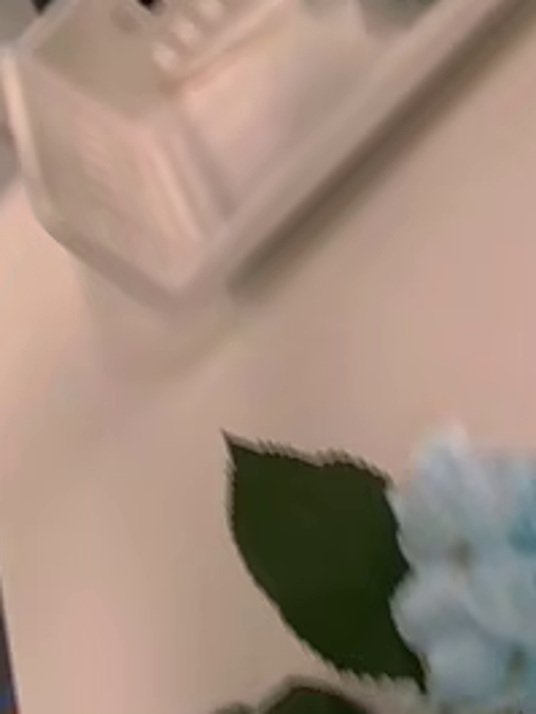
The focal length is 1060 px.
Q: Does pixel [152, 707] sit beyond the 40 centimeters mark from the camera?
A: yes
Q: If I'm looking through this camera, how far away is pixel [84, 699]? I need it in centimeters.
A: 58.1 centimeters
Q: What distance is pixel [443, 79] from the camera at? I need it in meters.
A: 0.606 meters
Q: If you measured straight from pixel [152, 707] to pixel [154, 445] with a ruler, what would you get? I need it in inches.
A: 6.2 inches
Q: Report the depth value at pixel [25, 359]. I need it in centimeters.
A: 80.9 centimeters
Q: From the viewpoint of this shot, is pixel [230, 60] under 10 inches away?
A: no
